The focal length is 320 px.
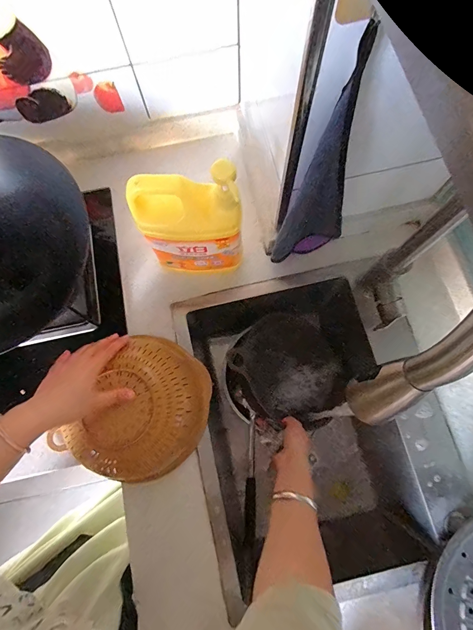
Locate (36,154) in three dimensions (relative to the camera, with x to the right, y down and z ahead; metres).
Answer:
(-0.328, -0.264, 0.530)

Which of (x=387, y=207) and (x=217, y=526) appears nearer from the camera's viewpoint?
(x=217, y=526)

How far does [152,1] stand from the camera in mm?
476

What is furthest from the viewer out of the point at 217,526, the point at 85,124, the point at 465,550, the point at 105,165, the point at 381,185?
the point at 105,165

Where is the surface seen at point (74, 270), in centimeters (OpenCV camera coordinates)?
(-32.2, -8.9, 64.0)

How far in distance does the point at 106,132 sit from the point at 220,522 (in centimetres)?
73.6

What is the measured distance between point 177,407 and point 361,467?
19.03 inches

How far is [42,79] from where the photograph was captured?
53.1 cm

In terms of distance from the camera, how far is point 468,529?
1.274 feet

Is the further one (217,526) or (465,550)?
(217,526)

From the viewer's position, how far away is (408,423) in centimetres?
52.7

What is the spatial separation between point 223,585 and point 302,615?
23.5 cm

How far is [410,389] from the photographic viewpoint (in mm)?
263

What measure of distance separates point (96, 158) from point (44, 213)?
188 mm

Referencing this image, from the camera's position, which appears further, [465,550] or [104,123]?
[104,123]

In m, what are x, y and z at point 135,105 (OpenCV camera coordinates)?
(-0.188, -0.391, 0.602)

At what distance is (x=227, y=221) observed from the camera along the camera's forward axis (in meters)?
0.43

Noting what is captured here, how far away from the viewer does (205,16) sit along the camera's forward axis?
52.8cm

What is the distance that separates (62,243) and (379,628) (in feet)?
2.62

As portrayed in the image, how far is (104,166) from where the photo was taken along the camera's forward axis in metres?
0.71

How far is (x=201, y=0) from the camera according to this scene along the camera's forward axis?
510mm

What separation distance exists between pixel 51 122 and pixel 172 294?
39.7cm

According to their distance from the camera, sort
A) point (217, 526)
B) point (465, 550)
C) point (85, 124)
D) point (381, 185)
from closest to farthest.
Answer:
point (465, 550) → point (217, 526) → point (381, 185) → point (85, 124)
